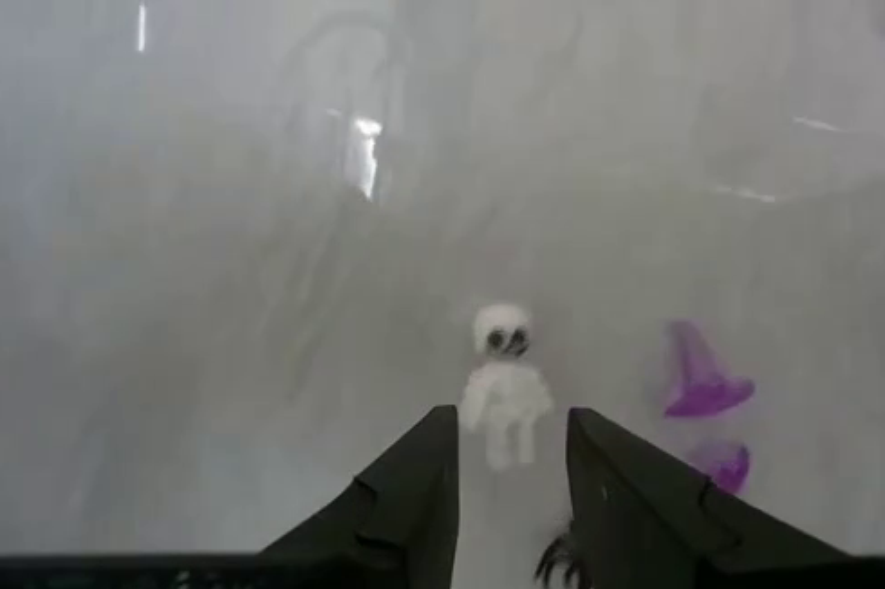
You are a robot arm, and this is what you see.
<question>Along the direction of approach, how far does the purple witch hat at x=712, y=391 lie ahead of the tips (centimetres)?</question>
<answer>3.9 centimetres.</answer>
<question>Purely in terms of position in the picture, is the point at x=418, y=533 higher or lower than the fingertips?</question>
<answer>Lower.</answer>
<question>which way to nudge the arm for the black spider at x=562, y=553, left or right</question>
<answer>Right.</answer>
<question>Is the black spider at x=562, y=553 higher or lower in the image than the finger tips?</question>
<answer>Lower.</answer>
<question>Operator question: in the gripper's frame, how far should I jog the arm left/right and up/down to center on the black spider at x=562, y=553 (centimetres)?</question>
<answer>Right by 1.4 centimetres, then down by 4.5 centimetres.</answer>
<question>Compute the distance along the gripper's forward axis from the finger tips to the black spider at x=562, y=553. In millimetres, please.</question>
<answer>19 millimetres.</answer>
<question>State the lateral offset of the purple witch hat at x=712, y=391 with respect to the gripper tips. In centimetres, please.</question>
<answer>Right by 5.4 centimetres.</answer>
